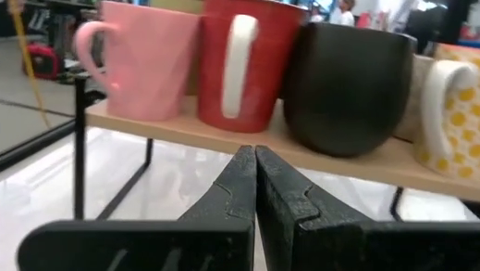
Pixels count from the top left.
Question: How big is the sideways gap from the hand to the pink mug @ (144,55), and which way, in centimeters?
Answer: left 8.1

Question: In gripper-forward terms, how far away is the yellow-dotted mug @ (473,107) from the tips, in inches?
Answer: 5.1

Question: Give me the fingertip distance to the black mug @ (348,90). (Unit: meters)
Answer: 0.157

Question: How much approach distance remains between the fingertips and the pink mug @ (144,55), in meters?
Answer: 0.165

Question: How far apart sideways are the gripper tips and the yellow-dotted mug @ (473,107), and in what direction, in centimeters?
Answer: right 18.8

